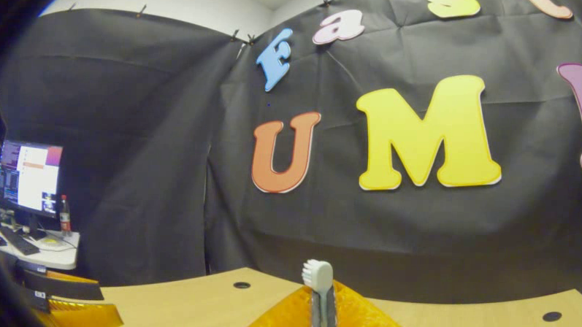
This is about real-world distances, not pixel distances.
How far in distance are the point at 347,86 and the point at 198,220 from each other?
881 millimetres

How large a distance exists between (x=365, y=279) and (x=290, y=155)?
0.499 m

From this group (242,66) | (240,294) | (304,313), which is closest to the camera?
(304,313)

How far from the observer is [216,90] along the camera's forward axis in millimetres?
1214

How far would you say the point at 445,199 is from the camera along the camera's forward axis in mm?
434

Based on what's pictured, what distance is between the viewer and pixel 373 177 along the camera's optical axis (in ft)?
1.868

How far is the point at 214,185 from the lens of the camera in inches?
40.97

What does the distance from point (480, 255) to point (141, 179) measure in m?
1.203

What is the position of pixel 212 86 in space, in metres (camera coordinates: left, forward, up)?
(0.446, 1.196, 0.485)

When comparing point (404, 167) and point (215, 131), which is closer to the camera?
point (404, 167)

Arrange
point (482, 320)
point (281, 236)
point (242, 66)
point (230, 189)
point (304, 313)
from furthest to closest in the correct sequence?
point (242, 66) > point (230, 189) > point (281, 236) > point (482, 320) > point (304, 313)

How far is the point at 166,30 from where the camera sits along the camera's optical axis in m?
1.031

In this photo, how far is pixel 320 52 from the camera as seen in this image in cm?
87.6

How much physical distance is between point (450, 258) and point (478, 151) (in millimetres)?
287

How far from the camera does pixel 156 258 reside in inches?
31.69

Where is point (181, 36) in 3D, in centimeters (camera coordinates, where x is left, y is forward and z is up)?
(68.9, 109.1, 86.4)

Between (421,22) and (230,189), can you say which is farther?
(230,189)

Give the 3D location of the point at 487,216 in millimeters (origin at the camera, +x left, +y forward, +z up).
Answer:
(-412, 356, -123)

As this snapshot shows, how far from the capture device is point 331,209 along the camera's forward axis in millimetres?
625

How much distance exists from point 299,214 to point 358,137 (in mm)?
312

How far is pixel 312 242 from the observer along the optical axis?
0.631m

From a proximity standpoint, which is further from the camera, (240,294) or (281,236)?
(281,236)

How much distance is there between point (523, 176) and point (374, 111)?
443 millimetres
